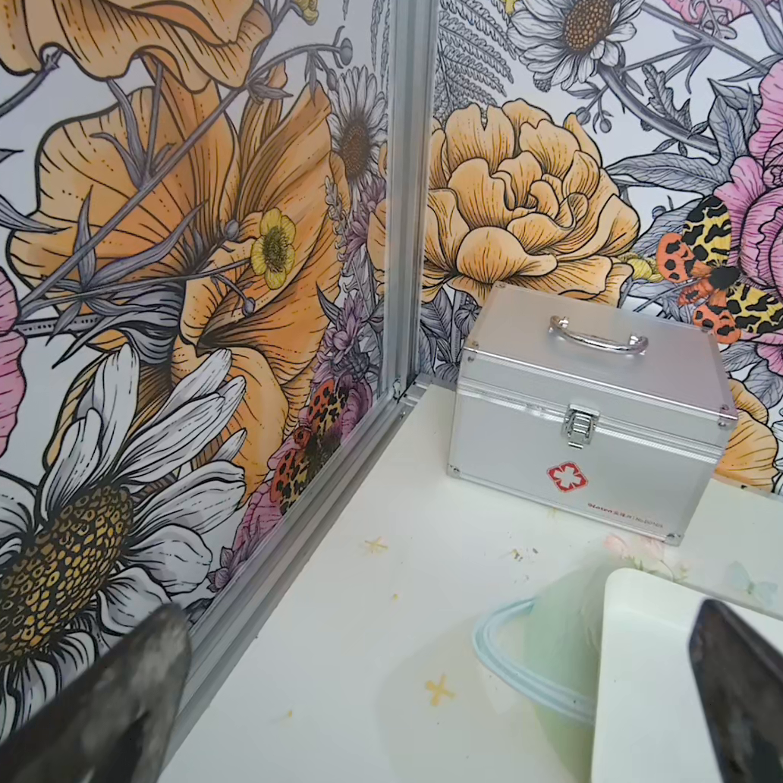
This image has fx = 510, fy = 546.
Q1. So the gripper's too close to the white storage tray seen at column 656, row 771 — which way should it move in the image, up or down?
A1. Up

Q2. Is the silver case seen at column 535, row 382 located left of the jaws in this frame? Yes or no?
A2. No

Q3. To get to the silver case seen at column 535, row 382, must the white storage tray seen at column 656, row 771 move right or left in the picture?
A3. Left

